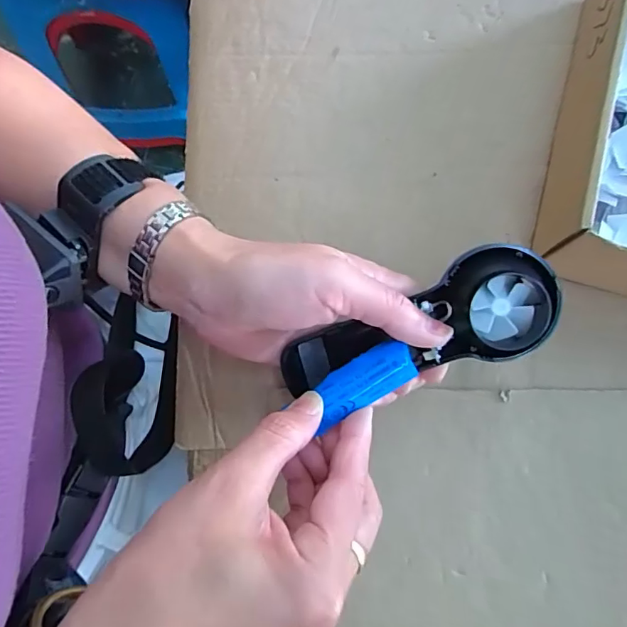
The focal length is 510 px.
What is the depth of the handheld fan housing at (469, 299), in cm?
27.8
